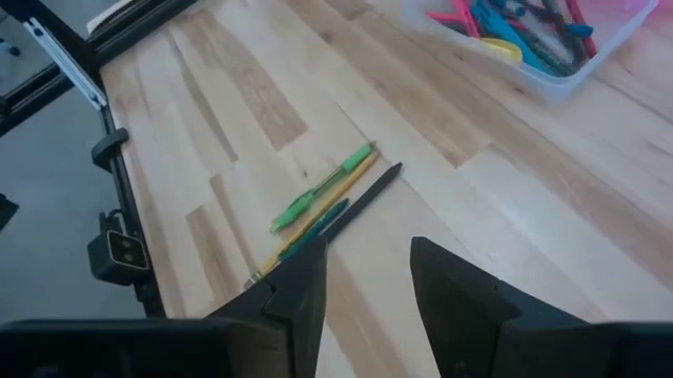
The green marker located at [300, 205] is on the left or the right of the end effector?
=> Left
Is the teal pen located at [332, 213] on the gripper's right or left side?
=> Left
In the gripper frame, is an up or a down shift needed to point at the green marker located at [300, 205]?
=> Down
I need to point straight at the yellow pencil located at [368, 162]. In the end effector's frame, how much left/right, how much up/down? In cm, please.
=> 2.1 centimeters right, 4.0 centimeters down
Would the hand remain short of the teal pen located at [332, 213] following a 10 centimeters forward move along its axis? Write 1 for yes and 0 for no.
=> 1
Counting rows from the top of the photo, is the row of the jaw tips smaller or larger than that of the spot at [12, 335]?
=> Smaller
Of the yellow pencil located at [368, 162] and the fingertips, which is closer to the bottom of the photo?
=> The fingertips
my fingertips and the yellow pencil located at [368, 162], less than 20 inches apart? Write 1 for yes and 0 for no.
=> 1
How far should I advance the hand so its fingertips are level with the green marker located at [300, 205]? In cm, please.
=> 22.6 centimeters
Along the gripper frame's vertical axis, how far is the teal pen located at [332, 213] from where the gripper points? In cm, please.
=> 8.3 centimeters down
